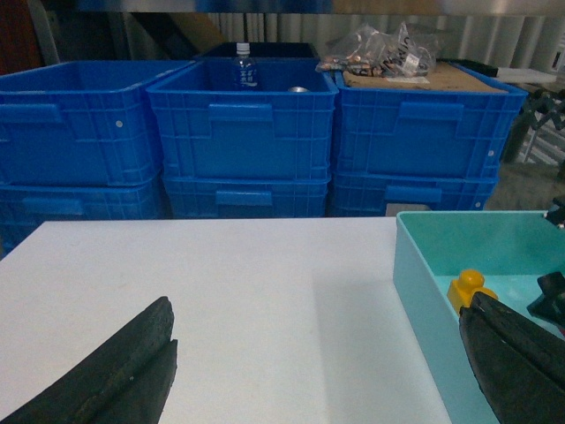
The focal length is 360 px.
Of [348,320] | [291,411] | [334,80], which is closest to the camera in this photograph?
[291,411]

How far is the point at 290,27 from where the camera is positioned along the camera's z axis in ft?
6.195

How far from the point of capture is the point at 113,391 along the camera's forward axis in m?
0.073

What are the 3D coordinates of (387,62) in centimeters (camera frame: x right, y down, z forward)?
(21.0, -34.7, 77.7)

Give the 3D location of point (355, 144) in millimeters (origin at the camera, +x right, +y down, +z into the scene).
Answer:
(117, -140, 652)

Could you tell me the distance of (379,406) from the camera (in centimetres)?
33.0

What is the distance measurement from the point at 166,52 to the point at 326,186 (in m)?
1.003

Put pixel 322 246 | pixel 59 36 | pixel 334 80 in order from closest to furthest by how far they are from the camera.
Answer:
pixel 322 246
pixel 334 80
pixel 59 36

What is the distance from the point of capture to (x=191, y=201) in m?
0.673

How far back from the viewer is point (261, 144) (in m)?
0.612

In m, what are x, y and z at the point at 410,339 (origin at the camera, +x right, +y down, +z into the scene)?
(0.134, 0.133, 0.399)

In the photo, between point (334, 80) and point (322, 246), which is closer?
point (322, 246)

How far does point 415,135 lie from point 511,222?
244 millimetres

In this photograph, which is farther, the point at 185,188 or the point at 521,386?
the point at 185,188

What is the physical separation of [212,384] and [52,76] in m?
0.759

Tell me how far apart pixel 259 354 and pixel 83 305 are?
23.8 centimetres

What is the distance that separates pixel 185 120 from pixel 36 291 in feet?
1.076

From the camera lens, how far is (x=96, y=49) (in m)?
1.059

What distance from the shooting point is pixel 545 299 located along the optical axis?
0.374 meters

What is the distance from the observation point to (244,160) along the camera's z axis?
629 mm

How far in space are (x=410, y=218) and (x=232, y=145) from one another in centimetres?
32.6

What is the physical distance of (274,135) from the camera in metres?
0.604

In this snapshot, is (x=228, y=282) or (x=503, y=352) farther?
(x=228, y=282)
